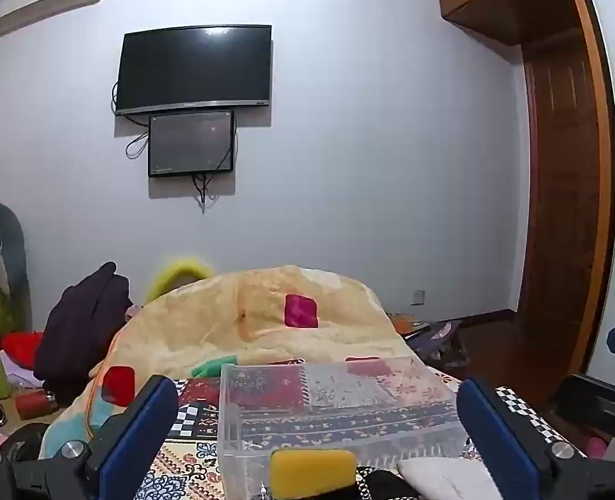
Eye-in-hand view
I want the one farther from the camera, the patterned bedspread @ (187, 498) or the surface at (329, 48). It's the surface at (329, 48).
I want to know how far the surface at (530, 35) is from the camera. That's 155.0cm.
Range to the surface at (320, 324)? Its depth is about 81.2cm.
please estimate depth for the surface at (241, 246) Its depth is about 160.0cm.
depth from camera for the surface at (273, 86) Looks like 150.1cm.
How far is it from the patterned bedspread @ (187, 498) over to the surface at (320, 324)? About 59.4cm, straight-line.
